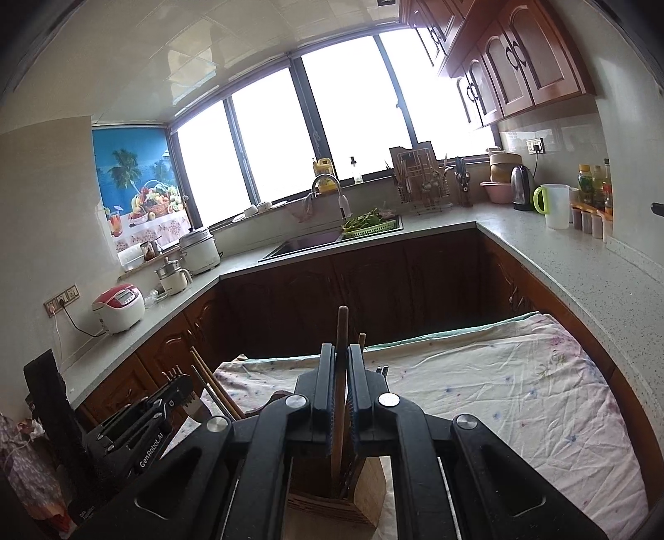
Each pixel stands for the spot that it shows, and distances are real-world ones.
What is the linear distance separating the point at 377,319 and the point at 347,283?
0.833ft

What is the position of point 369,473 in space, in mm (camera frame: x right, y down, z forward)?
(28, 164, 178)

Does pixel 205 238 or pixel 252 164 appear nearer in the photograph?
pixel 205 238

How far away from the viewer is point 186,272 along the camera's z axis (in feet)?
4.595

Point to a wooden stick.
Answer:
(341, 332)

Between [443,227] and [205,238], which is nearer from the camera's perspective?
[443,227]

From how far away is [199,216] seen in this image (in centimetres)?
213.4

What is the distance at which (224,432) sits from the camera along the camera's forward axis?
61 mm

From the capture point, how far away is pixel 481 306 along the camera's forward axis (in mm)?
1151

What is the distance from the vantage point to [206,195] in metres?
2.043

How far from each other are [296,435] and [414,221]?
1.325 metres

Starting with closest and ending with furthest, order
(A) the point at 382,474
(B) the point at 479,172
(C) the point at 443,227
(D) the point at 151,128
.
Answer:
(A) the point at 382,474 < (C) the point at 443,227 < (B) the point at 479,172 < (D) the point at 151,128

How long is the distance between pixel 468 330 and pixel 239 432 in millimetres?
500

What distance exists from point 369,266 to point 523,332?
873 mm

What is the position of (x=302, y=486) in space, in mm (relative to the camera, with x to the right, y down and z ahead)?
(-32, 182, 178)

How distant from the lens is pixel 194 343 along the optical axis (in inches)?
45.93

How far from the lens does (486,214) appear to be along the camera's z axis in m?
1.063

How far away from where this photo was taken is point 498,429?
26.0 cm
